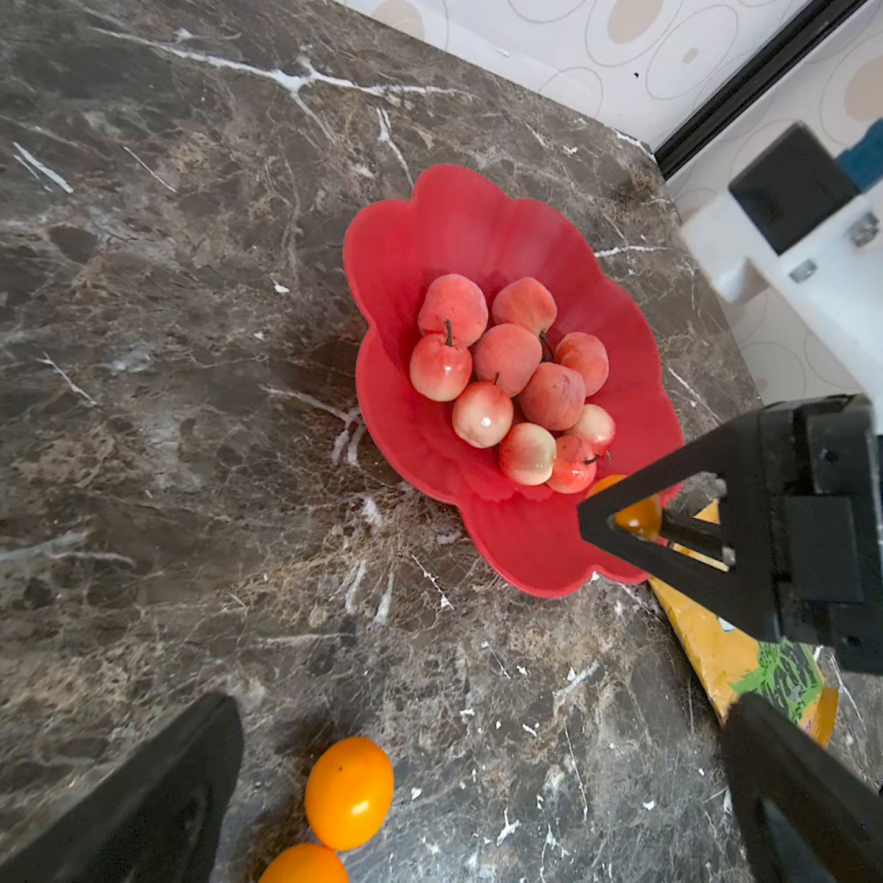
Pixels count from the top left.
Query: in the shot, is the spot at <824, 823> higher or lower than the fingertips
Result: lower
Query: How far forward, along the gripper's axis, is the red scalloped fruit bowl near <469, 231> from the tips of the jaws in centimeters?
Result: 28.5 cm
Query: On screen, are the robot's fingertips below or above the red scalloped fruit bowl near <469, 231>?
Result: below
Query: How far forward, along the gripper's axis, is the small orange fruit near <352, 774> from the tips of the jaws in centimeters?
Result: 4.9 cm
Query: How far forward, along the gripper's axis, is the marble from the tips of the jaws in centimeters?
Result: 9.4 cm
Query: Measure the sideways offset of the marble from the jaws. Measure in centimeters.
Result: left by 14.4 cm
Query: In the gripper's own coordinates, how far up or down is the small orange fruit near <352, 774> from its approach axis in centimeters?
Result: down by 9.8 cm
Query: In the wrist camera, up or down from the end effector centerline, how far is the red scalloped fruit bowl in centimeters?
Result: up by 5.6 cm
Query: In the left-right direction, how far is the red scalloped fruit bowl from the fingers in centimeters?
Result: left by 0.7 cm
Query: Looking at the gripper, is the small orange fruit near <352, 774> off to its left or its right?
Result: left
